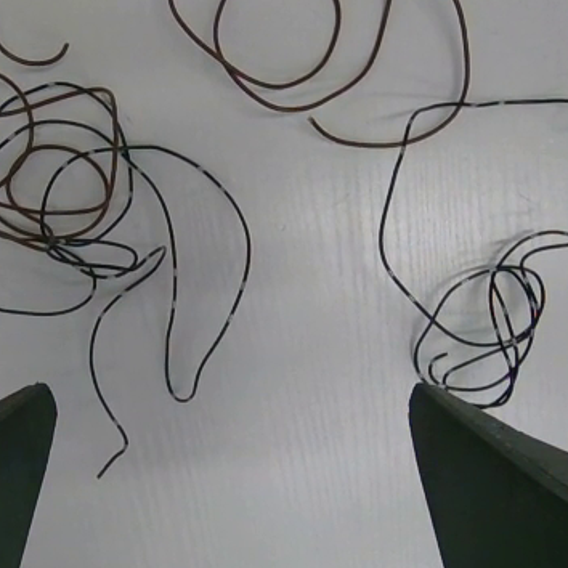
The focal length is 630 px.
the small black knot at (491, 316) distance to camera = 265mm.
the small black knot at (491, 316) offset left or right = 109mm right.
